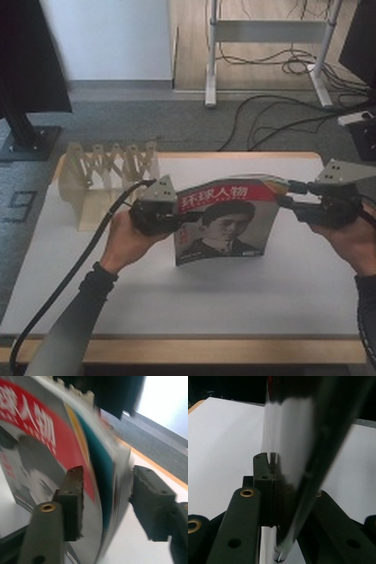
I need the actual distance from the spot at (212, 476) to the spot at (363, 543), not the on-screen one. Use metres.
0.315 meters
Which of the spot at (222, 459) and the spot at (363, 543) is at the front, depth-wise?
the spot at (363, 543)
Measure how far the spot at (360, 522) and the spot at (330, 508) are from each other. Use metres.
0.256 meters
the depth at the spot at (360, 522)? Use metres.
0.291 meters
